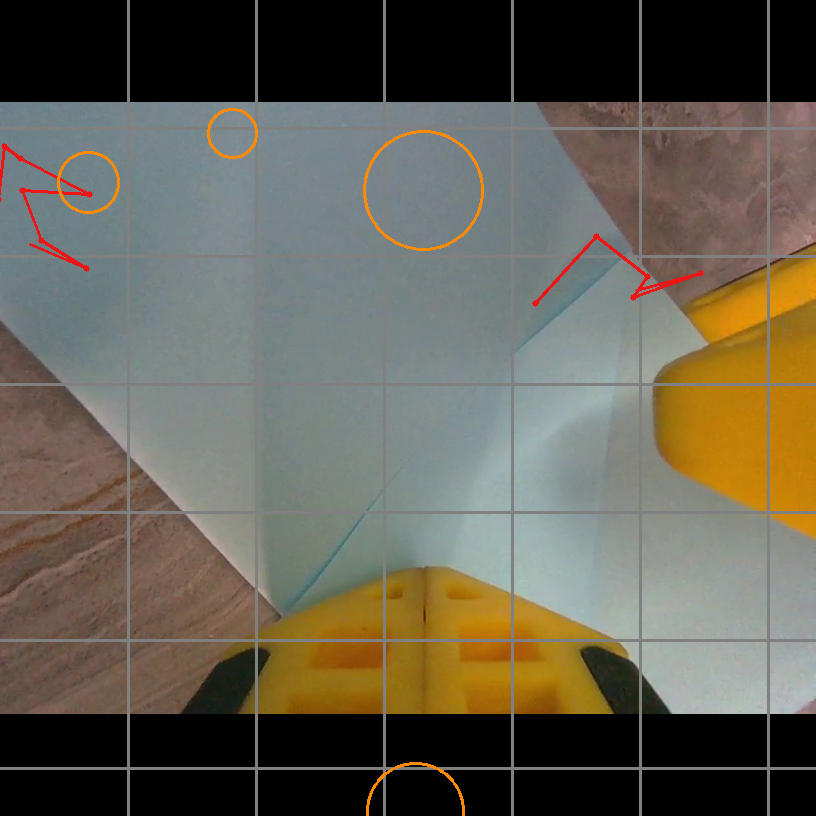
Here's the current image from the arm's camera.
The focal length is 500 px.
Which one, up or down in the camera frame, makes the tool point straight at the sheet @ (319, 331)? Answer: Up
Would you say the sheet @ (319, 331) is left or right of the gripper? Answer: Left
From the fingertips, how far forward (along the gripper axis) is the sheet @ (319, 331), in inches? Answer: Around 0.3 inches
